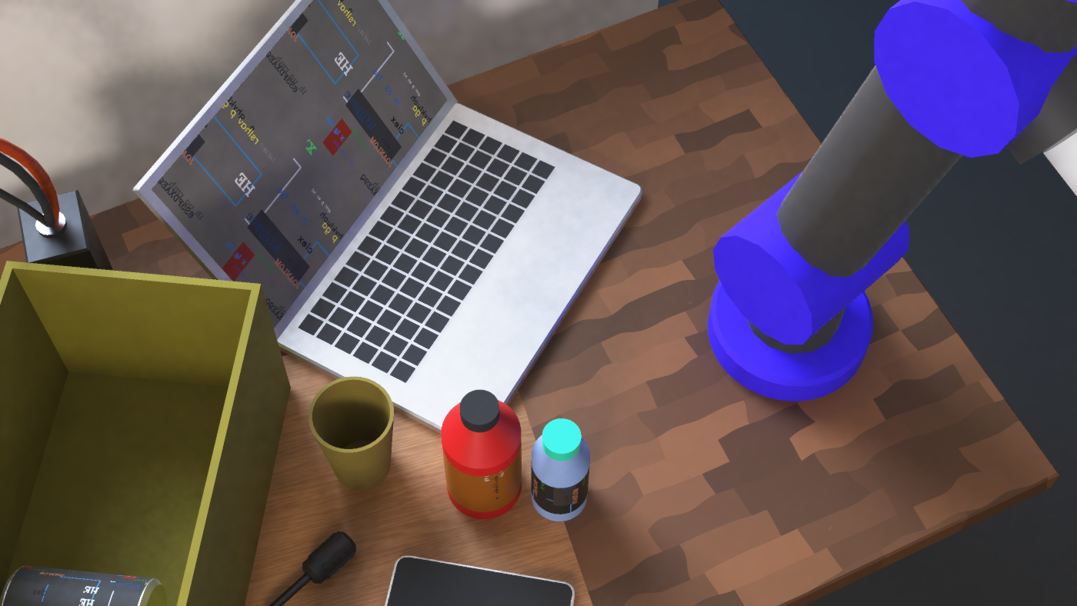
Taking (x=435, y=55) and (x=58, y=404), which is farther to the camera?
(x=435, y=55)

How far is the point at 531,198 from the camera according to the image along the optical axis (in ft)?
4.594

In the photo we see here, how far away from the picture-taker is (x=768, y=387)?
1291 millimetres

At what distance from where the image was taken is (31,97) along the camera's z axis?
141.3cm

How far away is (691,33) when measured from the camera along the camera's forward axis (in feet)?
4.992

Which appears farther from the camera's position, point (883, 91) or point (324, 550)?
point (324, 550)

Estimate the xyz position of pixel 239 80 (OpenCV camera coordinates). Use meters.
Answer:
(-0.252, -0.188, 1.278)

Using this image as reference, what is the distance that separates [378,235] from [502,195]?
0.121m

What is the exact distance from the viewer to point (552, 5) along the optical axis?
1648mm

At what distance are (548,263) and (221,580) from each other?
1.374ft

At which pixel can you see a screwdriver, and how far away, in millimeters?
[321,564], 1204 millimeters

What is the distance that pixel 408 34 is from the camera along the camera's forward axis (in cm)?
141.0

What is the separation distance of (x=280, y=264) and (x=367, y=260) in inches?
3.30

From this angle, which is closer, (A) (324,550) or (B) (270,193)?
(A) (324,550)

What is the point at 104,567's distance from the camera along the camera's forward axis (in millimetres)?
1222

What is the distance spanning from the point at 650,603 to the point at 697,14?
2.054 feet

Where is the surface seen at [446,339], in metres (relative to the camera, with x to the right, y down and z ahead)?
(-0.080, 0.032, 1.323)

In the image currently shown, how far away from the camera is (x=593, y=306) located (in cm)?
135.5

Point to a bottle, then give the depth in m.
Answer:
(560,471), 1.176 m
